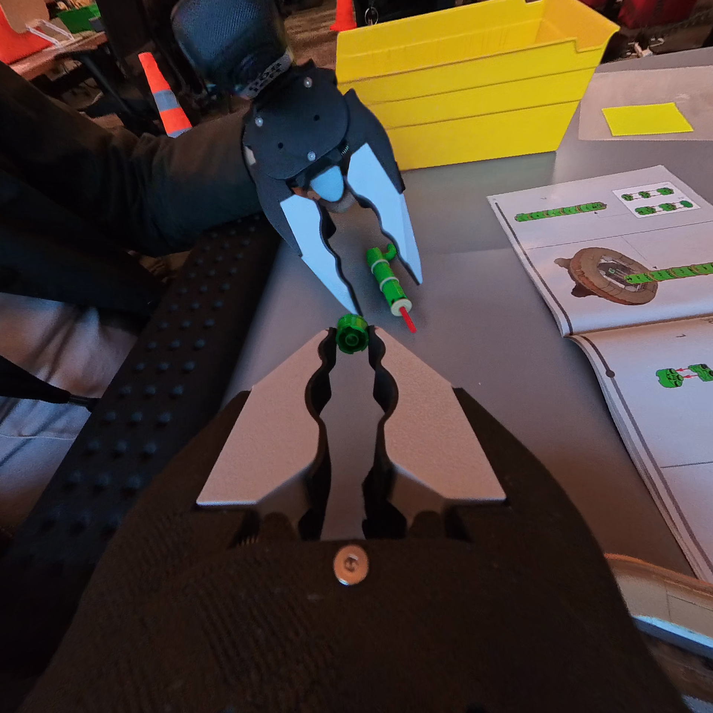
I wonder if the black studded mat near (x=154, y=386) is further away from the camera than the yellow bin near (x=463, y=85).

no

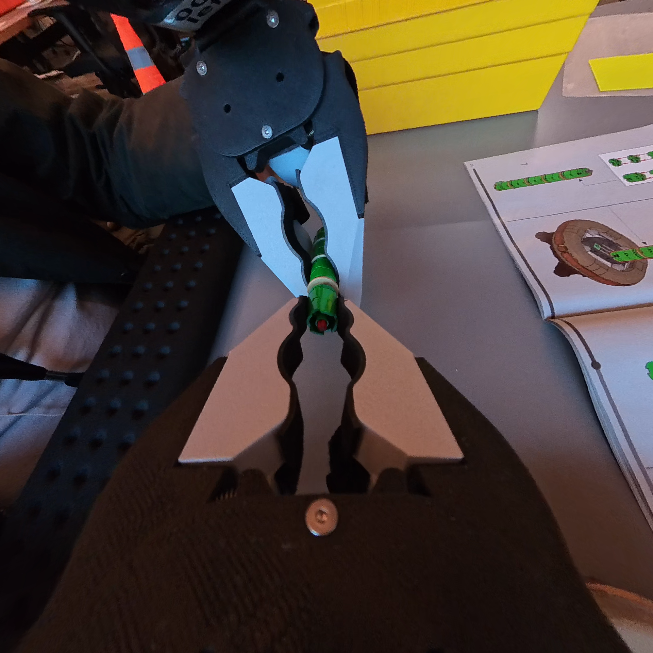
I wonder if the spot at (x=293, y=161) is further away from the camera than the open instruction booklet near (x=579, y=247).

no

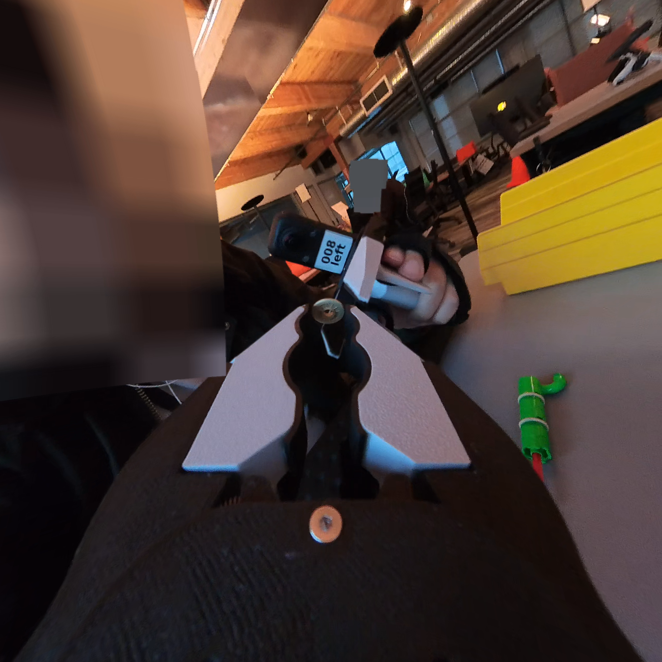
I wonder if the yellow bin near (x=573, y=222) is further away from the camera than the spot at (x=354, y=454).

yes

